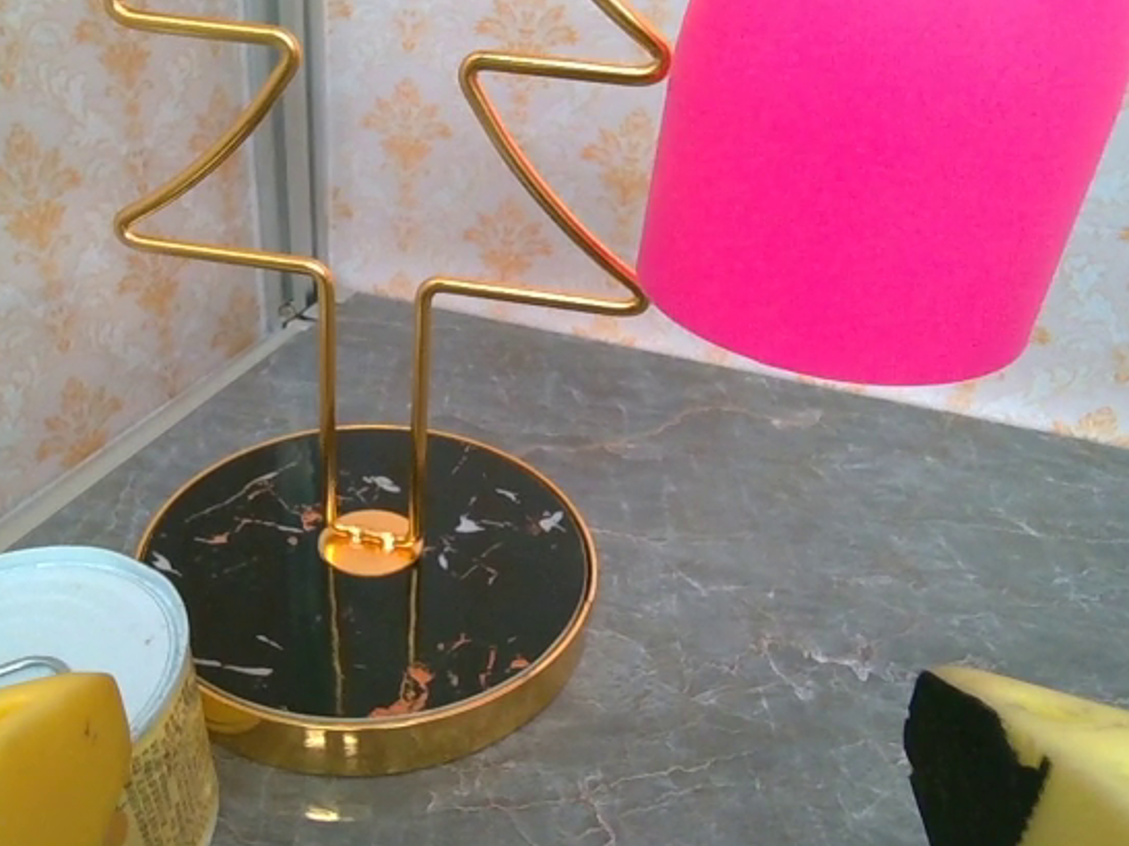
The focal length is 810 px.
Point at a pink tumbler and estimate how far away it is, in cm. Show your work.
Position in the image: (894, 91)
Edge pixels: (667, 92), (1094, 166)
Size in pixels = sqrt((1094 - 667)^2 + (166 - 92)^2) = 433 px
Physical size ≈ 7.3 cm
Distance from the camera = focal length * physical size / size in pixels = 810 * 7.3 / 433 = 13.7 cm
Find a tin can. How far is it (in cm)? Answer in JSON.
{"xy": [3, 620], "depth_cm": 18.4}
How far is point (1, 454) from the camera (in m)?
0.372
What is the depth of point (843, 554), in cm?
32.6
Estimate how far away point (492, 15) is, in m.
0.461
